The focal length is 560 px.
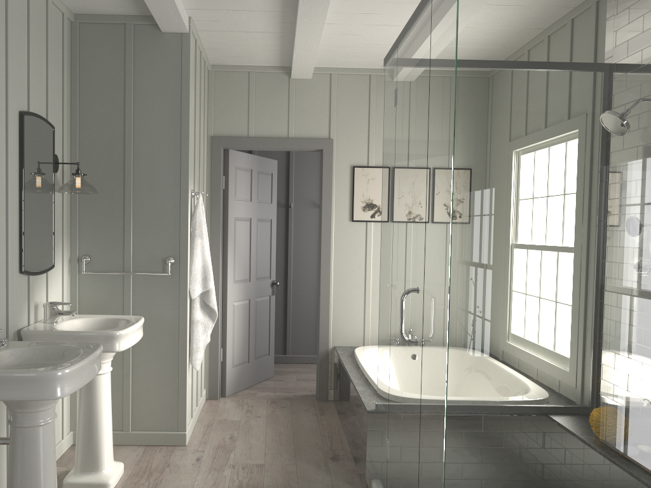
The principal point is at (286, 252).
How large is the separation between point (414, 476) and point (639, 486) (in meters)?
0.77

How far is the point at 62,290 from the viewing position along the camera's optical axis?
3.50 m

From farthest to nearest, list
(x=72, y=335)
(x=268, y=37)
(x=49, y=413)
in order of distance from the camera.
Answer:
1. (x=268, y=37)
2. (x=72, y=335)
3. (x=49, y=413)

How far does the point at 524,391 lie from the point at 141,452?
2564 millimetres

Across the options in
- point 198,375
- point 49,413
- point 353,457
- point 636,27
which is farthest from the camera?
point 198,375

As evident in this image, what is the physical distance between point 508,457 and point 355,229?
117 inches

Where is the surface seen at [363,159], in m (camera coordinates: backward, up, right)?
(-4.68, 0.78, 0.64)

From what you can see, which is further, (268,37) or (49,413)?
(268,37)

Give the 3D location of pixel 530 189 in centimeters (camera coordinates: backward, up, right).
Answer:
(-182, 20, 79)

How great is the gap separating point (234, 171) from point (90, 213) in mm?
1474

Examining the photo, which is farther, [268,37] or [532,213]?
[268,37]

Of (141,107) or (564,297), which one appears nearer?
(564,297)

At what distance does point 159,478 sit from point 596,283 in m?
2.53

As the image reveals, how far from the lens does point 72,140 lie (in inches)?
142

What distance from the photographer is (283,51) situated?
4235 millimetres

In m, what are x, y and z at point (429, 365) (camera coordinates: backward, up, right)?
(-2.05, -0.41, 0.52)

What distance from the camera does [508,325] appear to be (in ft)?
6.04

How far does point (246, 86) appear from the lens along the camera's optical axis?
4.64m

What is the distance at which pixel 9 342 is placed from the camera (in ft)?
8.44

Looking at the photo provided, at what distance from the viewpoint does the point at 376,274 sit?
4.72m

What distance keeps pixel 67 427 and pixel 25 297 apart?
1.11 metres

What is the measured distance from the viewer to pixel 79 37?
359 centimetres

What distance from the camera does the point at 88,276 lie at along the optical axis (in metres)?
3.66
